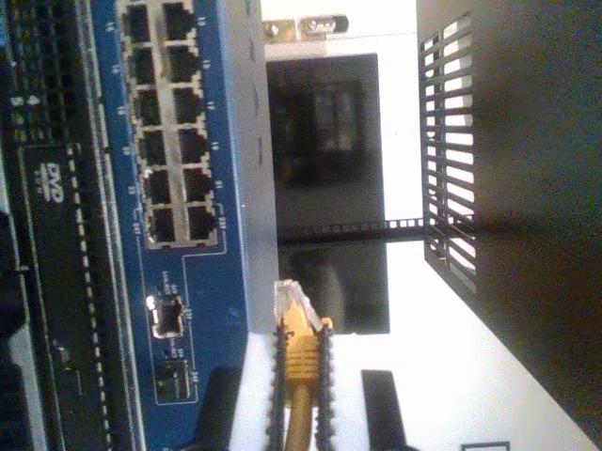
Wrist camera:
deeper object, the spot at pixel 208,284 vs the spot at pixel 535,182 = spot at pixel 535,182
distant one of the spot at pixel 494,173, the spot at pixel 59,356 = spot at pixel 494,173
sensor-to-spot at pixel 87,123 distance (centimeters) = 18.8
the spot at pixel 512,109 observed depth (centimeters) = 33.8
